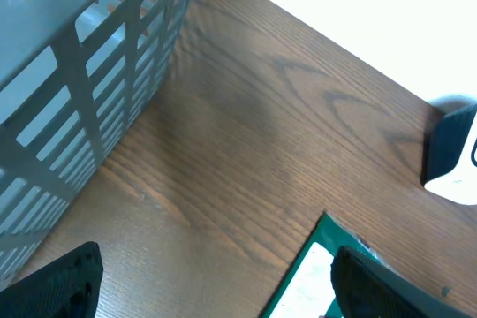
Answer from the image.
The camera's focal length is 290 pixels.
[request] Is the green packet near 302,299 further left than the gripper is? True or false?
[reply] false
[request] Give the along-axis distance from the fingertip plane to the green packet near 302,299. I need it in m.
[reply] 0.148 metres
